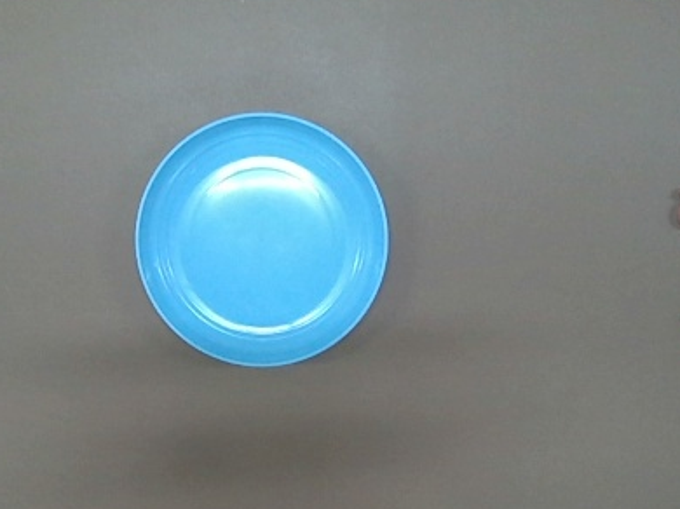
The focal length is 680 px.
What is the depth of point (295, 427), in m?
0.581
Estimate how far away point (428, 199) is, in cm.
54.1
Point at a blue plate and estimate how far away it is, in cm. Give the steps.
Location: (262, 239)
Opposite edges: (135, 240), (389, 240)
Apparent size = 389 - 135 = 254 px
Physical size ~ 19.9 cm
Distance from the camera = focal length * physical size / apparent size = 680 * 19.9 / 254 = 53.3 cm
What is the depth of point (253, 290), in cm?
54.8
